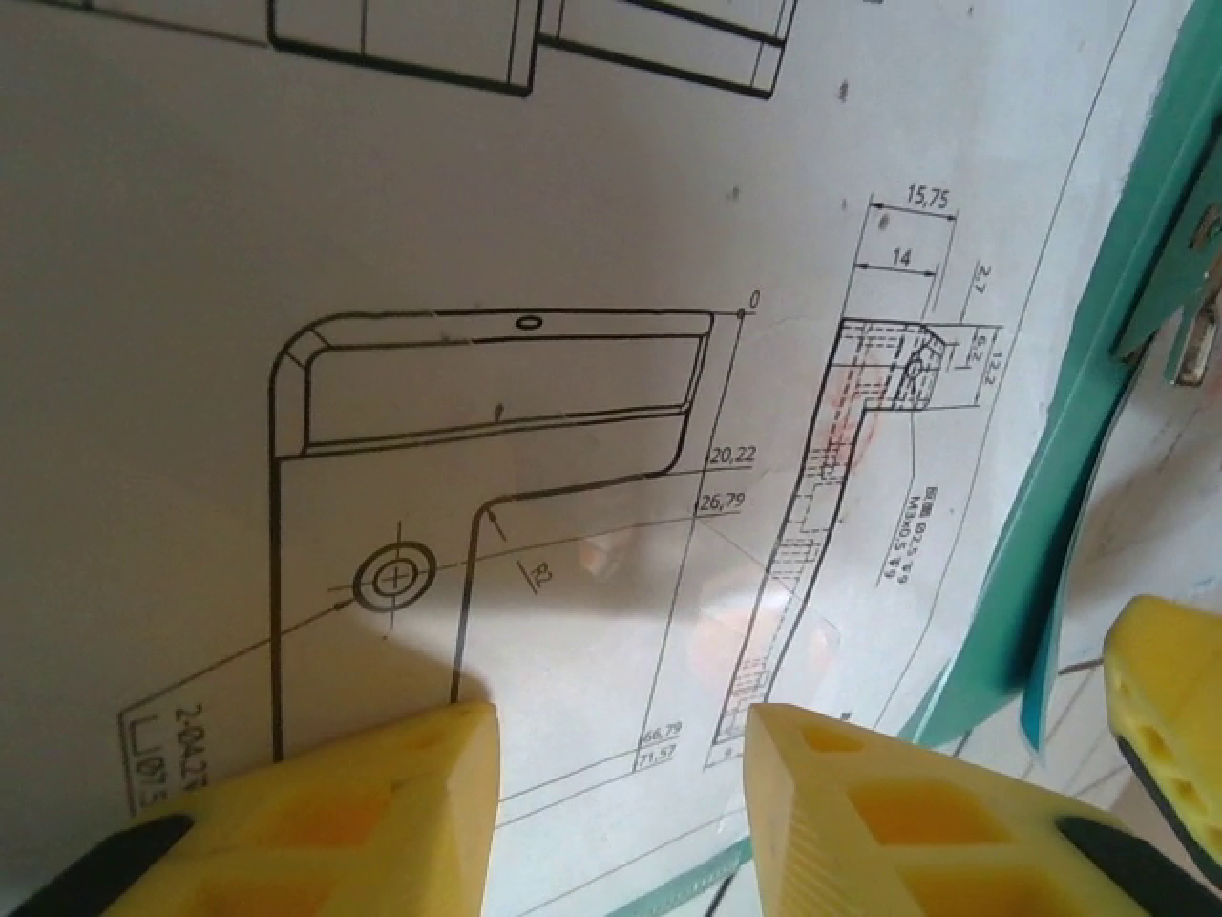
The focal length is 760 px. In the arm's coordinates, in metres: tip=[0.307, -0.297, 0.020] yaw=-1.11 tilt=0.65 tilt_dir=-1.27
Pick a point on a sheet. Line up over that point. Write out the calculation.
Sheet: pixel (575, 362)
Going straight down, the gripper lands at: (586, 703)
Error right in the picture ≈ 0.000 m
Error up in the picture ≈ 0.048 m
Picture right, in the arm's axes = (cos(yaw), sin(yaw)) = (cos(-1.11), sin(-1.11)) = (0.445, -0.896)
Picture up, in the arm's axes = (-sin(yaw), cos(yaw)) = (0.896, 0.445)
Move = error right · picture right + error up · picture up = 0.000 · (0.445, -0.896) + 0.048 · (0.896, 0.445) = (0.043, 0.021) m
Target = tip + move = (0.307, -0.297) + (0.043, 0.021) = (0.350, -0.276) m
Distance to move = √(0.043² + 0.021²) = 0.048 m
Lined up to begin with (within 0.02 m)? 0.048 ≥ 0.02, so no
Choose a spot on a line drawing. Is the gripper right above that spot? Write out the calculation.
Line drawing: pixel (482, 46)
Going straight down, the gripper lands at: (586, 703)
Error right in the picture ≈ -0.006 m
Error up in the picture ≈ 0.076 m
Picture right, in the arm's axes = (cos(yaw), sin(yaw)) = (cos(-1.11), sin(-1.11)) = (0.445, -0.896)
Picture up, in the arm's axes = (-sin(yaw), cos(yaw)) = (0.896, 0.445)
Move = error right · picture right + error up · picture up = -0.006 · (0.445, -0.896) + 0.076 · (0.896, 0.445) = (0.065, 0.039) m
Target = tip + move = (0.307, -0.297) + (0.065, 0.039) = (0.372, -0.258) m
Distance to move = √(0.065² + 0.039²) = 0.076 m
Lined up (within 0.02 m)? 0.076 ≥ 0.02, so no
